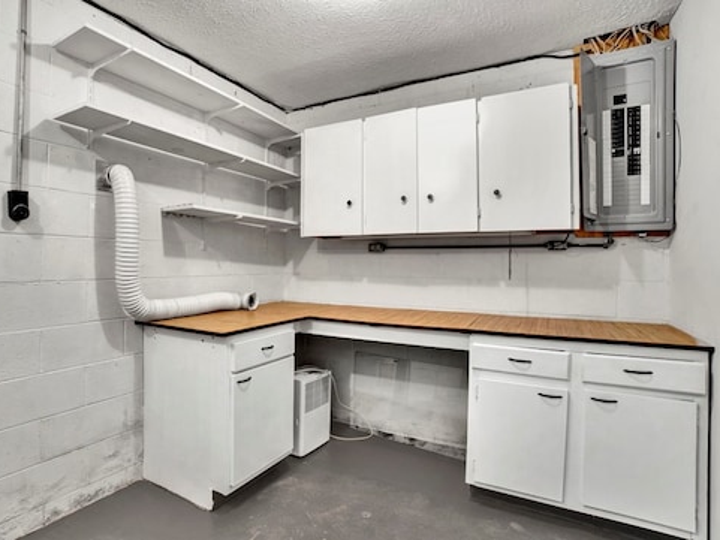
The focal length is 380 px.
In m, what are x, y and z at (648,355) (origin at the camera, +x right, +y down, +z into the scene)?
(1.29, 0.39, 1.91)

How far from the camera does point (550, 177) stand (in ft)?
7.59

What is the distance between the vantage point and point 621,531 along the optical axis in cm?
203

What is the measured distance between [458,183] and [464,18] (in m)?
0.91

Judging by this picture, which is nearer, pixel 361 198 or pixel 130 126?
pixel 130 126

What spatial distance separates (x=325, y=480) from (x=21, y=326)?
1798 millimetres

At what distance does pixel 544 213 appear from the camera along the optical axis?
233 centimetres

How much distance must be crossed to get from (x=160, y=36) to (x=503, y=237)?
256 centimetres

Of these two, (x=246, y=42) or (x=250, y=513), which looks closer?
(x=250, y=513)

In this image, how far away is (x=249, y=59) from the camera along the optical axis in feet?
8.36

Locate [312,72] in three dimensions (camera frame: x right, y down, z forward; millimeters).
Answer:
(-369, -1452, 2795)

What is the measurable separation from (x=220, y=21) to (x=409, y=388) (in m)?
2.73

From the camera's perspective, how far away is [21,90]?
157 cm

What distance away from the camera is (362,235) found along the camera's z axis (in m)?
2.80

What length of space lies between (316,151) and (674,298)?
93.4 inches

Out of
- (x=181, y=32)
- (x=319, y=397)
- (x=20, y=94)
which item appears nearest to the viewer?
(x=20, y=94)

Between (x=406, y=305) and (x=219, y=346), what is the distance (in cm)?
157

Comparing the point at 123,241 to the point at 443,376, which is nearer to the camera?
the point at 123,241

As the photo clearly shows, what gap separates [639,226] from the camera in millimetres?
2359

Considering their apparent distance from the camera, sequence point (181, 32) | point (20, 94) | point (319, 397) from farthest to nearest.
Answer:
point (319, 397) → point (181, 32) → point (20, 94)

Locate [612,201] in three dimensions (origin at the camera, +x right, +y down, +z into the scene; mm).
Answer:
(1449, -401, 2428)

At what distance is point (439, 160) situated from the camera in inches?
101

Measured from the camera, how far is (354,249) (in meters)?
3.23
